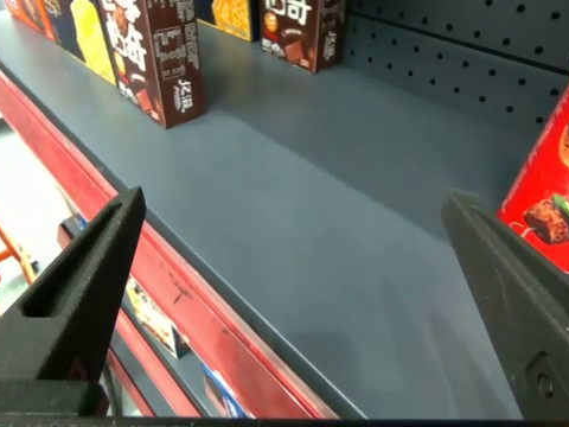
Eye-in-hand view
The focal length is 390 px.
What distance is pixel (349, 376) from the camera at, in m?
That's 0.199 m.
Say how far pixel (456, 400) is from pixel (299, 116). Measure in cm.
My estimate is 27.1 cm.
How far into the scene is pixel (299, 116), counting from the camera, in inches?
About 14.9 in from the camera.
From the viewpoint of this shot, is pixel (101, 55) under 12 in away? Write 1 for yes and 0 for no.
0
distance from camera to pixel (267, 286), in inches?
The depth is 9.4 in.
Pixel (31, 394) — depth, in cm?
6.1 cm, roughly.
